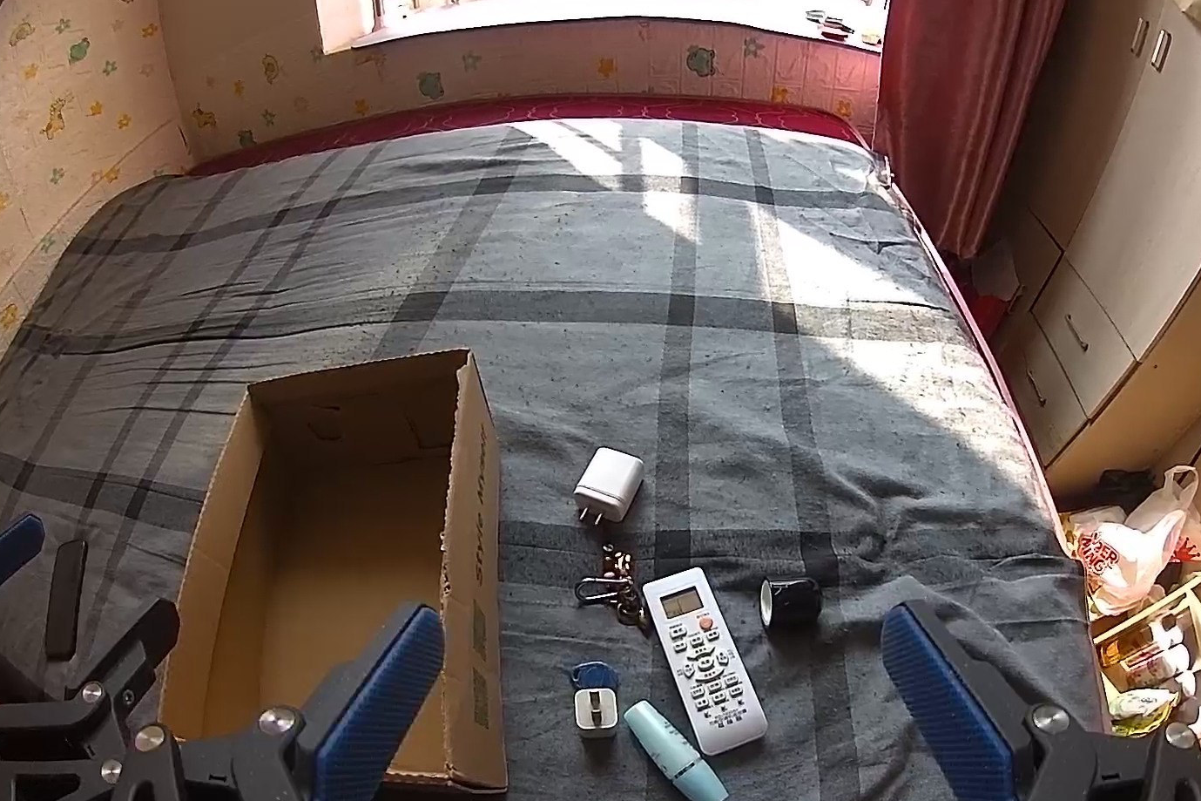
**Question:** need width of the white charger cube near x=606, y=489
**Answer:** around 45 mm

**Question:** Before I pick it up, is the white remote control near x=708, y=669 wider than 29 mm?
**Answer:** yes

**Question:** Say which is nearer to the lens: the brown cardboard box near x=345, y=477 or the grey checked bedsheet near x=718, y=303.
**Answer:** the brown cardboard box

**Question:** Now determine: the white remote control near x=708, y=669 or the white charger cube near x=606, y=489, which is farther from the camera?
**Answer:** the white charger cube

